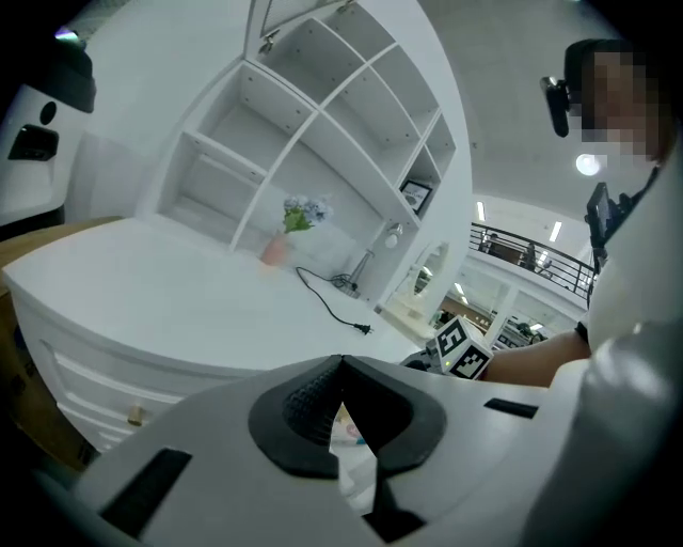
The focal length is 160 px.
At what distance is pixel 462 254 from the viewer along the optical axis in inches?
76.64

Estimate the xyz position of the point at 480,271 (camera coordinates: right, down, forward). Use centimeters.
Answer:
(333.6, -6.8, 310.7)

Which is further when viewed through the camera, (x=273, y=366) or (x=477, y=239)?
(x=477, y=239)

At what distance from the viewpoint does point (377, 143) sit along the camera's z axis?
714mm

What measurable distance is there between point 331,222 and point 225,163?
52.6cm

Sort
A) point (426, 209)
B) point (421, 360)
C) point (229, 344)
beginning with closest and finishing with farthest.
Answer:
point (229, 344)
point (421, 360)
point (426, 209)

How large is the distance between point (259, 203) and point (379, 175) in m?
0.483

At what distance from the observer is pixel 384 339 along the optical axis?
0.500 m

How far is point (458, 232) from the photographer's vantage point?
1.597 m

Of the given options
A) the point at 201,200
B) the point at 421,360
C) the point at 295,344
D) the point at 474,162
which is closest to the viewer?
the point at 295,344

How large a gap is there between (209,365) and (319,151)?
0.766 meters

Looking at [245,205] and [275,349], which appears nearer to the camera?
[275,349]

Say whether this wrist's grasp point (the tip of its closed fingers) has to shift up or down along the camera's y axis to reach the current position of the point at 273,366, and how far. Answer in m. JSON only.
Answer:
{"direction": "down", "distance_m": 0.060}

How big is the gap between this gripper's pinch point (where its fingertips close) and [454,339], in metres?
0.201

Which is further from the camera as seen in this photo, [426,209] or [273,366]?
[426,209]

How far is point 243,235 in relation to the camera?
58.7 centimetres

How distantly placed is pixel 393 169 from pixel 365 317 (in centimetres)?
65.8

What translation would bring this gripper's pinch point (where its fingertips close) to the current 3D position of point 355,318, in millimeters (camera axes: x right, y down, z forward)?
(47, 98, 431)

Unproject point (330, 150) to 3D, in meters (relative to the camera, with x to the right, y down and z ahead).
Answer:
(-0.037, -0.492, 0.542)

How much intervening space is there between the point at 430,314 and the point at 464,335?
2.169 meters

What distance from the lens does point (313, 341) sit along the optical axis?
0.280 m

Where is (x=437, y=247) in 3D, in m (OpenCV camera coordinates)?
(0.911, -0.258, 1.368)

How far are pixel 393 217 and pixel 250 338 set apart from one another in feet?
2.928

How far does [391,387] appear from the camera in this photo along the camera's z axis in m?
0.065

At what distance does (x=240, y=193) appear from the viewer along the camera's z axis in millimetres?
531

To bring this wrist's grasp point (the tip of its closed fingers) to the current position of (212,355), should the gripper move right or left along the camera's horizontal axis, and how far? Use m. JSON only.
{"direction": "left", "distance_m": 0.144}

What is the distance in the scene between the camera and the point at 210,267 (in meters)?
0.295
